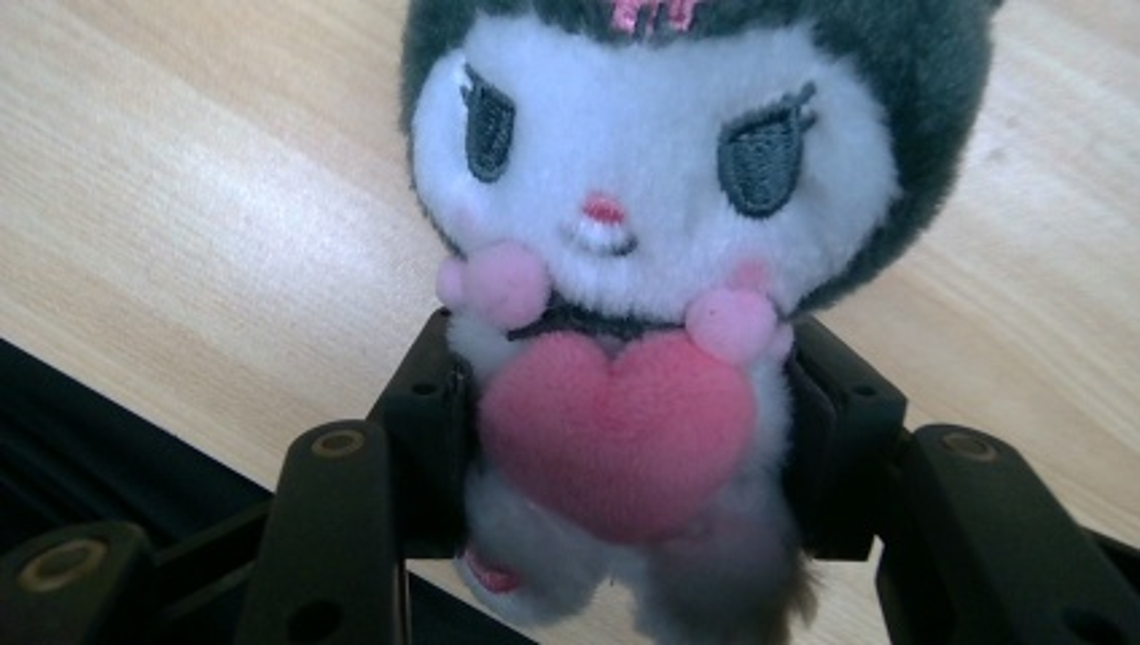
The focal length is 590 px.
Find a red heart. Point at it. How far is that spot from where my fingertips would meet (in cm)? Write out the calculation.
Where the fingertips would meet: at (615, 356), depth ≈ 11.2 cm
Red heart: at (614, 436), depth ≈ 7.1 cm
Forward = object depth - fingertip depth = 7.1 - 11.2 = -4.1 cm
Right of the fingertips ≈ -0.3 cm
Down from the fingertips ≈ 0.7 cm
Straight-line distance = sqrt(forward^2 + right^2 + down^2) = sqrt((-4.1)^2 + (-0.3)^2 + 0.7^2) = 4.2 cm
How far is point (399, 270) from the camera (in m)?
0.157
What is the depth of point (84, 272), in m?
0.163
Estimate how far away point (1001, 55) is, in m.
0.138
